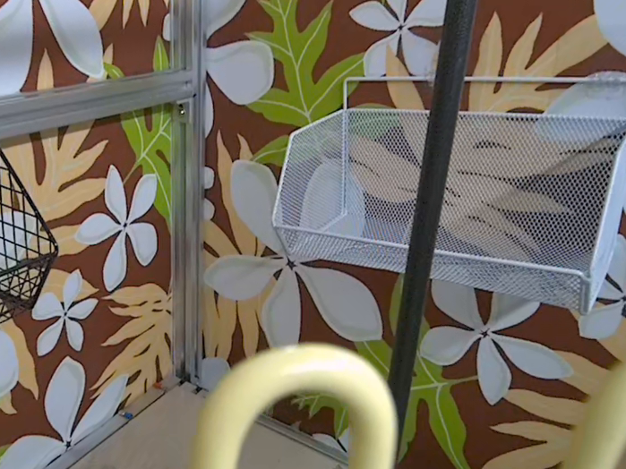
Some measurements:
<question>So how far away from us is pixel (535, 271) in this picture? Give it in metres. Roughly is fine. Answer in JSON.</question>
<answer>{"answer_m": 0.48}</answer>
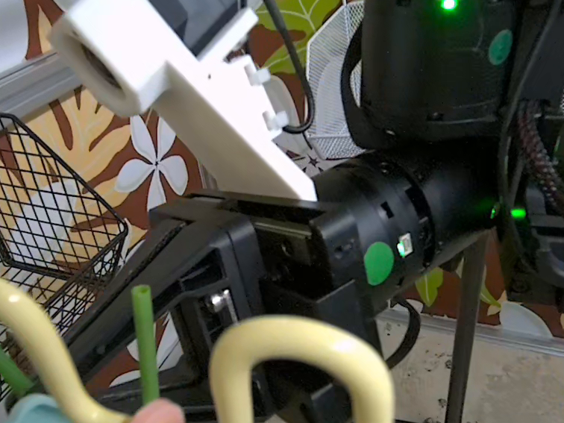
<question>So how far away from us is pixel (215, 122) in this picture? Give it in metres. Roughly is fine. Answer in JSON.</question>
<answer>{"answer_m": 0.16}</answer>
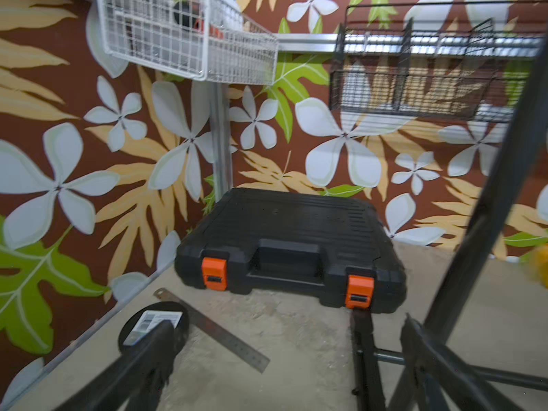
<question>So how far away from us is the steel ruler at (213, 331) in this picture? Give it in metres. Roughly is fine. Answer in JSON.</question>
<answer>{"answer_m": 0.34}</answer>
